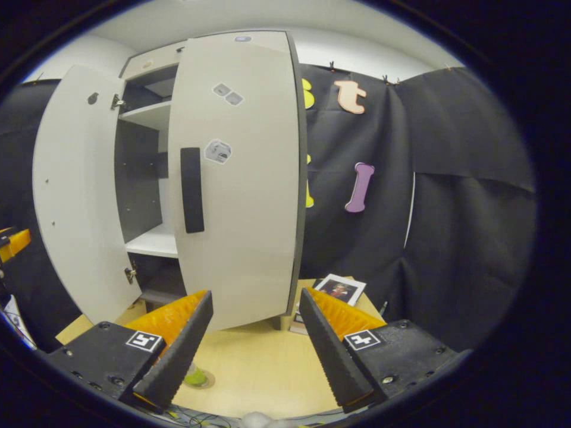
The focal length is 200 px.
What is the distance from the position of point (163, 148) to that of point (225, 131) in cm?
44.1

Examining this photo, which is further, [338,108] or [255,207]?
[338,108]

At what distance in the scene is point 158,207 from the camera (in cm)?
58.6

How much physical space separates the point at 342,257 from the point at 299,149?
0.86 metres

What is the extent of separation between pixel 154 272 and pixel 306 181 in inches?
24.80

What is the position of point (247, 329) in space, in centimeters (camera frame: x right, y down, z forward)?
(-10.7, 42.9, 50.6)

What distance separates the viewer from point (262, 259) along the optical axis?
390 millimetres

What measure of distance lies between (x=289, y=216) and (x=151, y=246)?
0.39m

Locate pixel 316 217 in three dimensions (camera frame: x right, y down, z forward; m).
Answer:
(0.160, 0.022, 0.982)

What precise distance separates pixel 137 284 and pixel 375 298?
4.533 feet

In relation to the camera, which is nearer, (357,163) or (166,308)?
(166,308)

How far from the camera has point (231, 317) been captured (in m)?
0.38

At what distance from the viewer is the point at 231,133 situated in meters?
0.29

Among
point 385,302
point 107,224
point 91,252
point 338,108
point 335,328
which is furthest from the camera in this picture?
point 385,302

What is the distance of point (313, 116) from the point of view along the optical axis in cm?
87.3

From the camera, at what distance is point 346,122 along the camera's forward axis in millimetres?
881

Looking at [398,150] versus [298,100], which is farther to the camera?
[398,150]

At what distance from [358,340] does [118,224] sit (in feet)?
1.93

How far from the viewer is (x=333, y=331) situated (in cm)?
8.3

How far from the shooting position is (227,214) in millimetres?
327

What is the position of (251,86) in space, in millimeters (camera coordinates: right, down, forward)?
(-51, -286, 292)

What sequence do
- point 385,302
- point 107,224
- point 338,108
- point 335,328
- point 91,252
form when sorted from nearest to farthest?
1. point 335,328
2. point 91,252
3. point 107,224
4. point 338,108
5. point 385,302

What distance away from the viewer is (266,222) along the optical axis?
374mm
